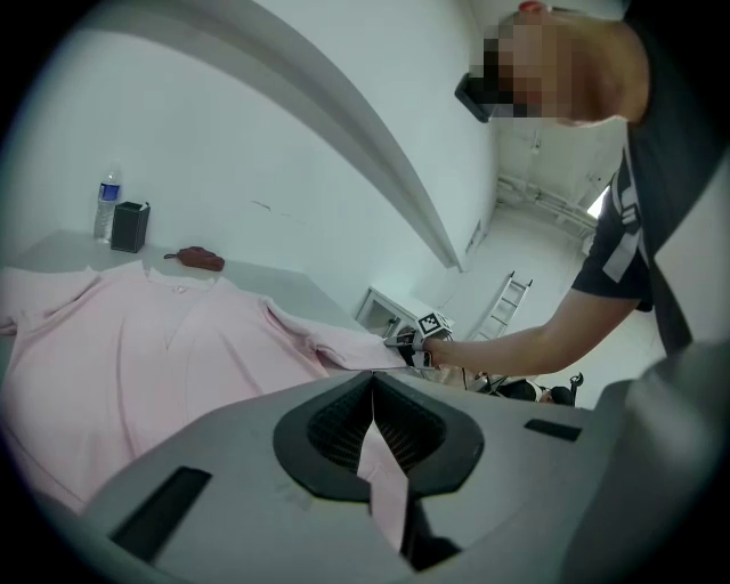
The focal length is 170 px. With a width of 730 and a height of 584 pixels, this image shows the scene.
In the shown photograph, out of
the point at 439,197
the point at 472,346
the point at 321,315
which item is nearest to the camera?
the point at 472,346

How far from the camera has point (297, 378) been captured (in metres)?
0.279

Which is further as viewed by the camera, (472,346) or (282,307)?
(282,307)

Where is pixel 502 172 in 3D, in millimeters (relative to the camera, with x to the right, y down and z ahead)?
(2115, -1855, 1983)

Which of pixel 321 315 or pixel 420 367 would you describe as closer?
pixel 420 367

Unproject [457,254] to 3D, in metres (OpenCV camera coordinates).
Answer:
(1.198, -0.473, 2.123)

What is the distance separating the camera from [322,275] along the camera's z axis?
0.922m

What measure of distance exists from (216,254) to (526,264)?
3951 millimetres

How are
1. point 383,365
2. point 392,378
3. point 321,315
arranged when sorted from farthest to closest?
point 321,315 → point 383,365 → point 392,378

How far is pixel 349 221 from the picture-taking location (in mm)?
862

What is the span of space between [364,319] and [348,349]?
37.59 inches

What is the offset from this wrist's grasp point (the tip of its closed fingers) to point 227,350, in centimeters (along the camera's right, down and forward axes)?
(-25.5, 5.3, 13.5)

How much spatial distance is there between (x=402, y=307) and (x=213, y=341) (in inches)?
40.80

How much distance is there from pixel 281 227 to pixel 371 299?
835mm

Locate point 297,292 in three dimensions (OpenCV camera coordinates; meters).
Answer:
(-0.259, 0.008, 0.604)

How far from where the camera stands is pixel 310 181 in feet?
2.013

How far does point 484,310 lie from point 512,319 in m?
0.537

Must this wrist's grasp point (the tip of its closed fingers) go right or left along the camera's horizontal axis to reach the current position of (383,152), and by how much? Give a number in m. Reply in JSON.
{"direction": "right", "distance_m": 0.069}

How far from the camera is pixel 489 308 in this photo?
2746 millimetres

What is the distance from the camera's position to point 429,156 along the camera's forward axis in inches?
30.78

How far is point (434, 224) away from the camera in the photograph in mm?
1429

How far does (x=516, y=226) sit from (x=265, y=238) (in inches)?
156.36

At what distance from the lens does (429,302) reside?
2.699 m

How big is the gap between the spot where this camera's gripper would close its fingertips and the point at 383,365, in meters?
0.370

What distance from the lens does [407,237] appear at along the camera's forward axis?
1.333m

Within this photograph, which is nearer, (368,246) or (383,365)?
(383,365)

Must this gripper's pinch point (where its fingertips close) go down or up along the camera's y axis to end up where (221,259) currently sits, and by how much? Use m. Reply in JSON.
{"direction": "up", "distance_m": 0.159}
